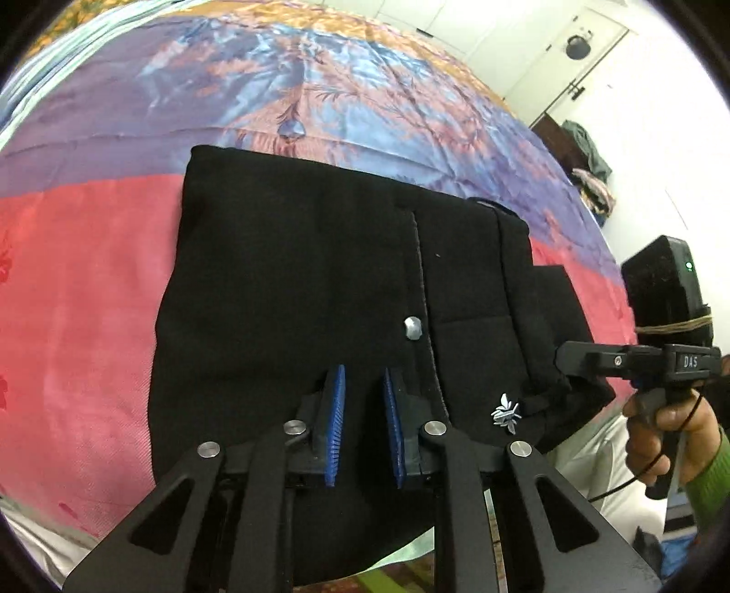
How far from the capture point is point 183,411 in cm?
10.2

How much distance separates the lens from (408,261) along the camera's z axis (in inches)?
6.72

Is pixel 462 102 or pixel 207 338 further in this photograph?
pixel 462 102

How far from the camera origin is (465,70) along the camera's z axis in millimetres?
857

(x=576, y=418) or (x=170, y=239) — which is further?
(x=576, y=418)

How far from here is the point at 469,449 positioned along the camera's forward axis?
0.063 metres

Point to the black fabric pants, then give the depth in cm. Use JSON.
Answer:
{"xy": [297, 283], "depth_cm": 14.2}

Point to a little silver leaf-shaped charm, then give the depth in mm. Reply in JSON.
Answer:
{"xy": [505, 413], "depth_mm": 149}

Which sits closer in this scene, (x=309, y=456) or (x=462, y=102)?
(x=309, y=456)

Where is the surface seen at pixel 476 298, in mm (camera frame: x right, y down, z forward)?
(79, -2, 181)

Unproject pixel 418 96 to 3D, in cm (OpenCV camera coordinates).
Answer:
(10.0, -36.1, 39.0)

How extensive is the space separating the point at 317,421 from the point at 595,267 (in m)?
0.599

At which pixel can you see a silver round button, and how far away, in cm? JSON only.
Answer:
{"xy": [413, 329], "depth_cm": 15.3}

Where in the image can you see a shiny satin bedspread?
(82,283)

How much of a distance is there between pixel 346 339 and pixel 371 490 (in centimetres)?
7.7

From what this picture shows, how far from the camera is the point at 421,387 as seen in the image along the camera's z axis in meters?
0.139

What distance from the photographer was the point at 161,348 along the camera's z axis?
11.2 centimetres

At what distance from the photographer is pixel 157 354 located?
0.111m

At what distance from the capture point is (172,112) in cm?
18.5

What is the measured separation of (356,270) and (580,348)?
0.595 feet

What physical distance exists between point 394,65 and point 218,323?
63.2cm
